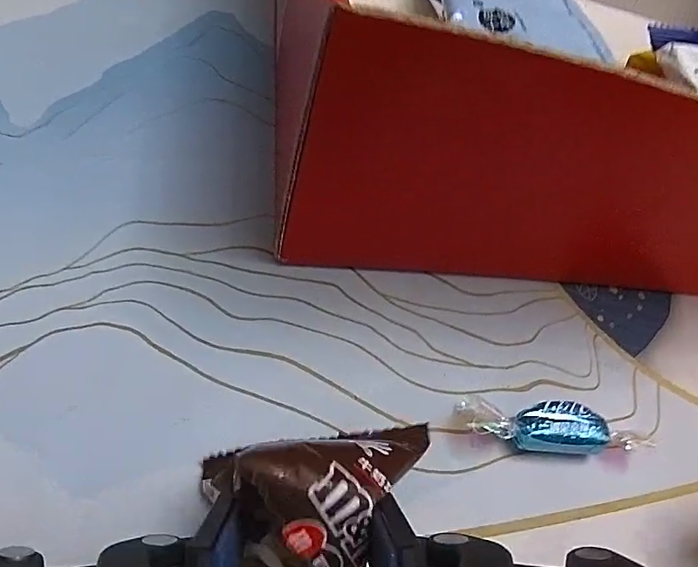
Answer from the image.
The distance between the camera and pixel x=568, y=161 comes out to 175 mm.
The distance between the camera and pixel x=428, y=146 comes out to 171 mm.
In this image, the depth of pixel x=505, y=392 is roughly 218 mm.
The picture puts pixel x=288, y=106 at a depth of 199 mm.
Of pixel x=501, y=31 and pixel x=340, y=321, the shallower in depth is pixel x=501, y=31.
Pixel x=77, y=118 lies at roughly 241 mm from the camera.
